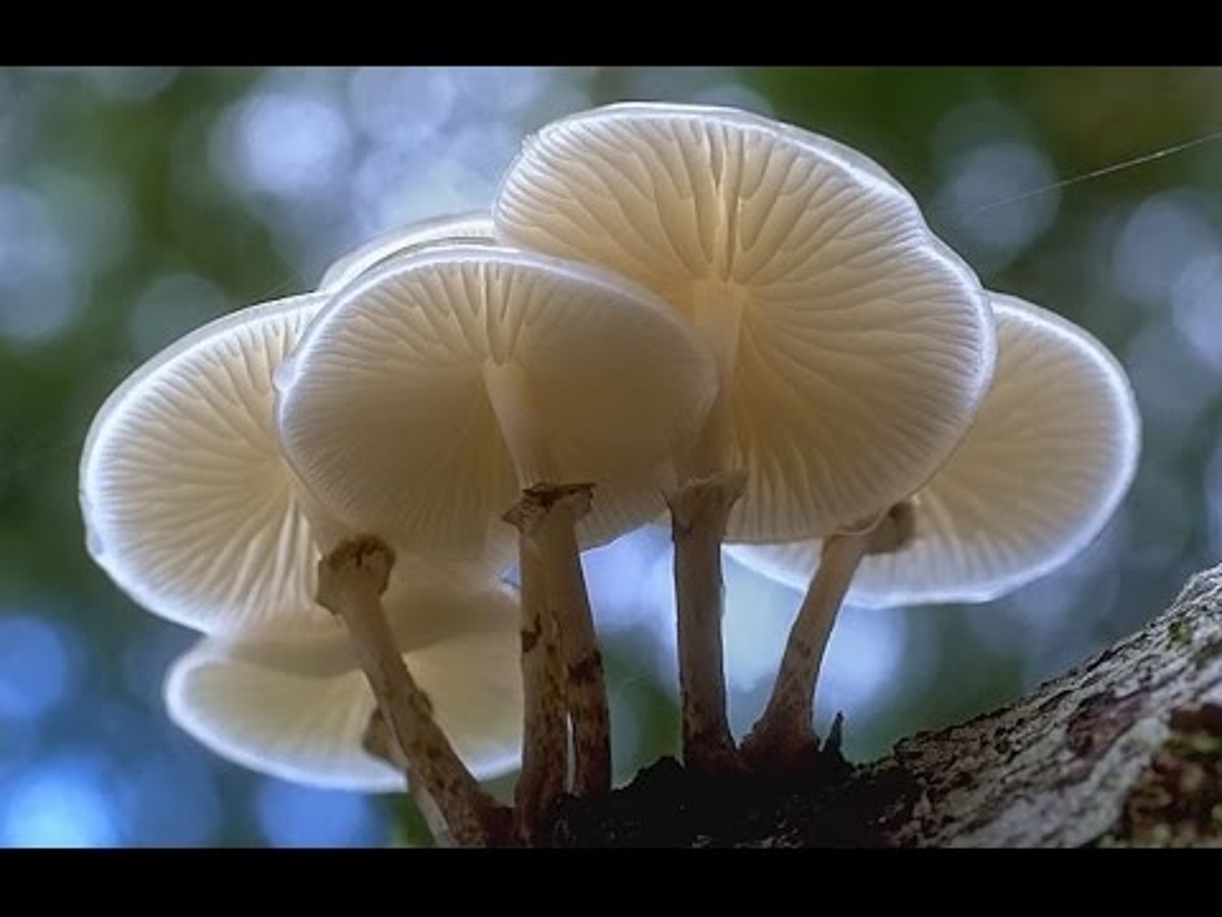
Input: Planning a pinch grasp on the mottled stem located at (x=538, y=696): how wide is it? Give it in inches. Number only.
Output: 0.2
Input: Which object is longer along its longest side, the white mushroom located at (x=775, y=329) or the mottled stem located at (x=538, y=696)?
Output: white mushroom
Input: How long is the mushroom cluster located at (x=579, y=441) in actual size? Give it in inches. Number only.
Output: 4.8
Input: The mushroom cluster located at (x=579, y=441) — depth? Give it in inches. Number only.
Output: 10.8
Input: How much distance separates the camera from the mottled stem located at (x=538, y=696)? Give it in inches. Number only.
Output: 10.1
